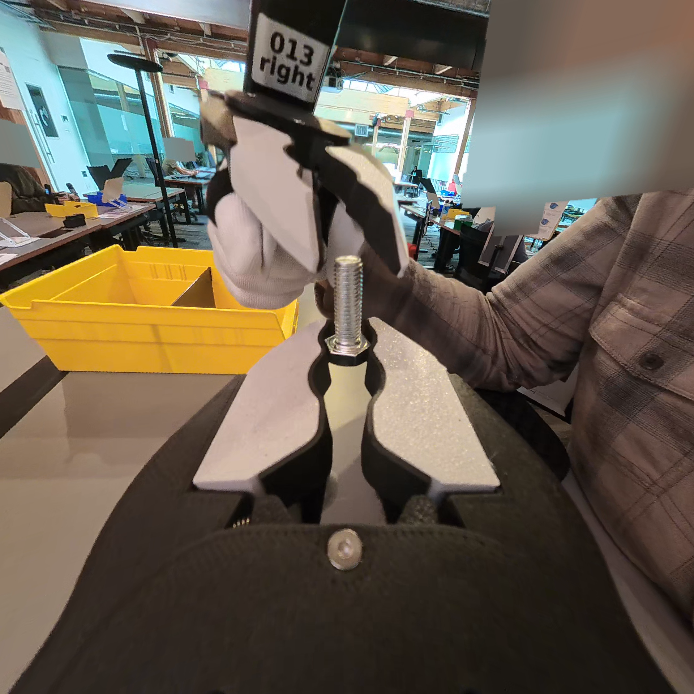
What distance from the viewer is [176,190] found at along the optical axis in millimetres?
4232

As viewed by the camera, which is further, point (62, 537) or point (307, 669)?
point (62, 537)

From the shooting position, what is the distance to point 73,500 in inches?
9.35

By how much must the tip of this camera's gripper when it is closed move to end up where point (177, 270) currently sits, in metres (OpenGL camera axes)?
(-0.286, 0.118, -0.347)

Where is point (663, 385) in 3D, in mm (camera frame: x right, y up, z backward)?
(228, -27, -210)

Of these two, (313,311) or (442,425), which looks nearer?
(442,425)

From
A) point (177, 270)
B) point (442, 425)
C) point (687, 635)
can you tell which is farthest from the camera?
point (177, 270)

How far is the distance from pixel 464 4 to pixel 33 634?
4456 millimetres

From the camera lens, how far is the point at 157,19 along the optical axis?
4.340 m

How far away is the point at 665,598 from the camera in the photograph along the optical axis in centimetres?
21.7

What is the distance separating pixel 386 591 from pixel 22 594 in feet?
0.938

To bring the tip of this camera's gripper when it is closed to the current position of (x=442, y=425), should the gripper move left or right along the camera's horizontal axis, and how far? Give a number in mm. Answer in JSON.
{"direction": "right", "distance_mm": 25}

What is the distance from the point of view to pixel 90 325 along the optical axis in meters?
0.319

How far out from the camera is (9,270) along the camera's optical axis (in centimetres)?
166.6

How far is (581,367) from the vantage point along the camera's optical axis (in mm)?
293

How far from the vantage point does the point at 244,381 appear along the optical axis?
0.298 ft

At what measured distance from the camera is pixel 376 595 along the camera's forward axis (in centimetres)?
4.4

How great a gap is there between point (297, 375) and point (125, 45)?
26.222 feet

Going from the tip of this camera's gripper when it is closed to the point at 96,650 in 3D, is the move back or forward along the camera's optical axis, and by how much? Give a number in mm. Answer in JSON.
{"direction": "back", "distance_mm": 104}

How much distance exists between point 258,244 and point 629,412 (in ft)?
0.980

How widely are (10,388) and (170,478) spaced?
1.425 feet

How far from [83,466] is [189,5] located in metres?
4.476

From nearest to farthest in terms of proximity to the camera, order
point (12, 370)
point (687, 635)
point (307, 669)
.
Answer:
1. point (307, 669)
2. point (687, 635)
3. point (12, 370)

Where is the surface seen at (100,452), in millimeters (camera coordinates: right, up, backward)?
(-233, -99, -275)

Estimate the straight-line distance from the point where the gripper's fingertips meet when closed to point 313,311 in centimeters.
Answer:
42.3

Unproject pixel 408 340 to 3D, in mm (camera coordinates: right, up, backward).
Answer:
(23, 2, -110)

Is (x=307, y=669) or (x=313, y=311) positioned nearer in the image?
(x=307, y=669)
